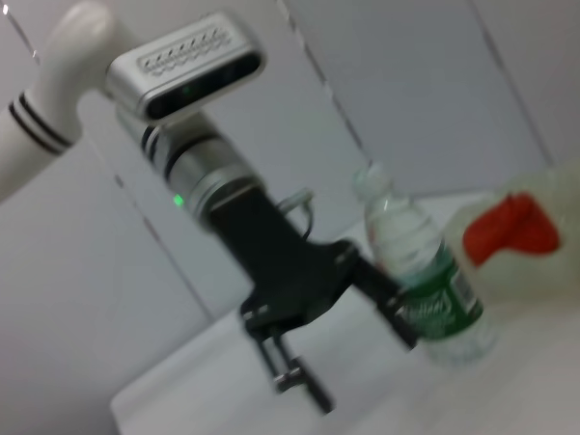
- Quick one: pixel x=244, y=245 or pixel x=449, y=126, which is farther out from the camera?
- pixel x=449, y=126
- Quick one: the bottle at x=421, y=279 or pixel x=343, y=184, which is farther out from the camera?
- pixel x=343, y=184
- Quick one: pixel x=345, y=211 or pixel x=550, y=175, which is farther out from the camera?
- pixel x=345, y=211
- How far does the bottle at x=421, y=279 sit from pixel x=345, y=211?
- 25.6 in
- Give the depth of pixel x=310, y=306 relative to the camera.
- 15.5 in
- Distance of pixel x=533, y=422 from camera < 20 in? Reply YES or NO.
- YES
